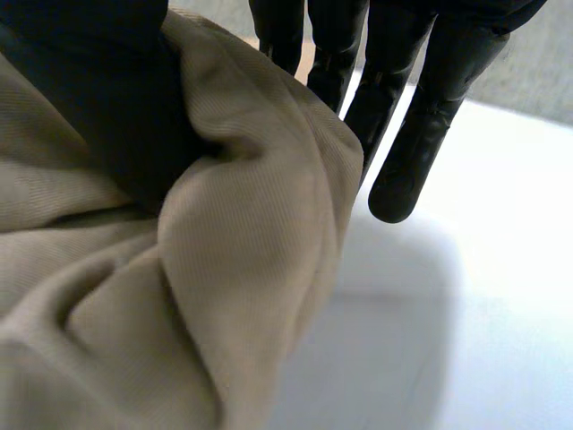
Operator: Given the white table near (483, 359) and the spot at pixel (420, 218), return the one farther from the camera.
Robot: The spot at pixel (420, 218) is deeper.
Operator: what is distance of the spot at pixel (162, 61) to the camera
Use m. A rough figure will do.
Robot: Close to 0.07m.
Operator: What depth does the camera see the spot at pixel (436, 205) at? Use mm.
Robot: It's about 206mm away.
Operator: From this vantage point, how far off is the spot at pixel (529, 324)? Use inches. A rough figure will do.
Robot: Close to 5in.
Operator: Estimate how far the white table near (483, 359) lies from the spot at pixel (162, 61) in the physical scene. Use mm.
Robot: 130mm or so.
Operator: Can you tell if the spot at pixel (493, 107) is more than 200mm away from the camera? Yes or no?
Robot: yes
